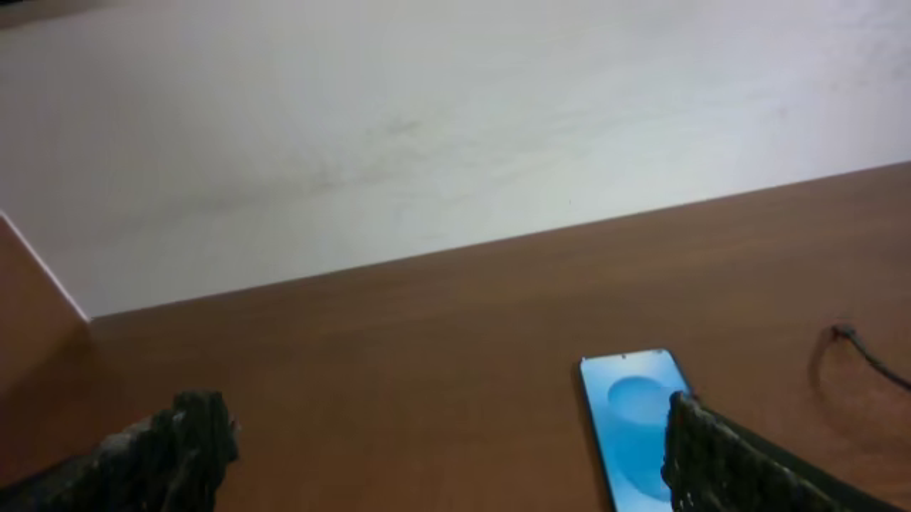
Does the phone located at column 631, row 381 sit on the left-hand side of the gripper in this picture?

nope

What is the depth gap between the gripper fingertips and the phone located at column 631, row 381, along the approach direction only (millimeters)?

209 millimeters

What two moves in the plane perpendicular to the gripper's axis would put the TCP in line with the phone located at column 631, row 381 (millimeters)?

136 millimeters right, then 173 millimeters down

